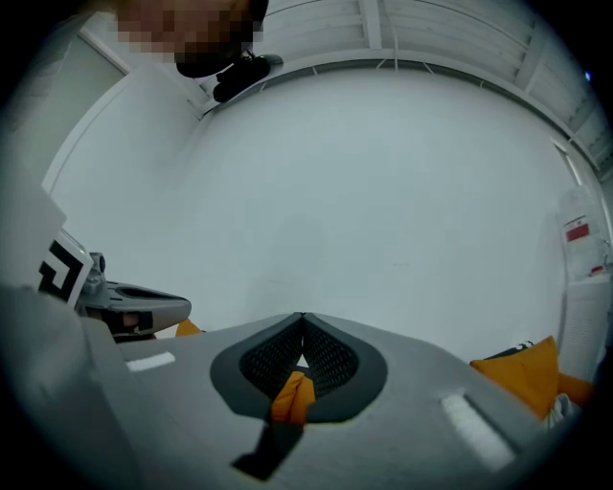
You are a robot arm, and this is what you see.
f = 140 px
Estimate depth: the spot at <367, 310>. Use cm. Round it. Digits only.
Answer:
40
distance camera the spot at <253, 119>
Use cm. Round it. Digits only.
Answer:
88
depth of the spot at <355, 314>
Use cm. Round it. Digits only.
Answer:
41
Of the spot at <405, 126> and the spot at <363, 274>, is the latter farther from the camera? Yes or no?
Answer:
No.
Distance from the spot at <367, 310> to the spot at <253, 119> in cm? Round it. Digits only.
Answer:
139
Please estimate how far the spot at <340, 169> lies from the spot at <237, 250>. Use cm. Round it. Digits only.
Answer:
55
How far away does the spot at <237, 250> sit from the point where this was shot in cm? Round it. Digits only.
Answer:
60
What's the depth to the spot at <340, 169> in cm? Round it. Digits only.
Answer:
54
